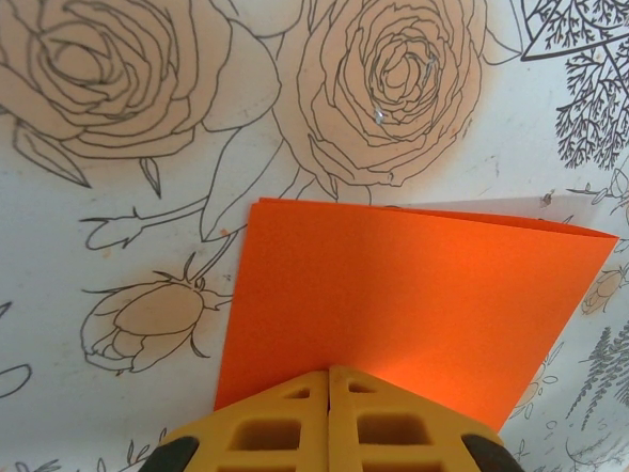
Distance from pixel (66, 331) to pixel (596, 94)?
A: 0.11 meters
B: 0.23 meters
A: 0.11 meters
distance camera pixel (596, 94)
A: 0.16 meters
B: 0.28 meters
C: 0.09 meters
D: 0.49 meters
C: 0.09 meters
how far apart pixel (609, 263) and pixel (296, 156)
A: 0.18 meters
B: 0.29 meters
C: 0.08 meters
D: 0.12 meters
D: 0.12 meters
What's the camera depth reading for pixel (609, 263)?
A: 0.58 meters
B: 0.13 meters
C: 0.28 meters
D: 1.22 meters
B: 0.13 meters
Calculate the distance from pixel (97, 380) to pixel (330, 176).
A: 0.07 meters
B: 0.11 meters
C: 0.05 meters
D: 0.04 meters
C: 0.05 meters
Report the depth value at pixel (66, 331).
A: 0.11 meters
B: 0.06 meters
B: 0.06 meters
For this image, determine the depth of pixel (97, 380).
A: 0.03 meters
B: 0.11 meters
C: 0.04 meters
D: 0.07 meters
D: 0.07 meters
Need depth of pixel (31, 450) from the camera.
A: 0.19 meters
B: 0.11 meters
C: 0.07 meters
C: 0.07 meters
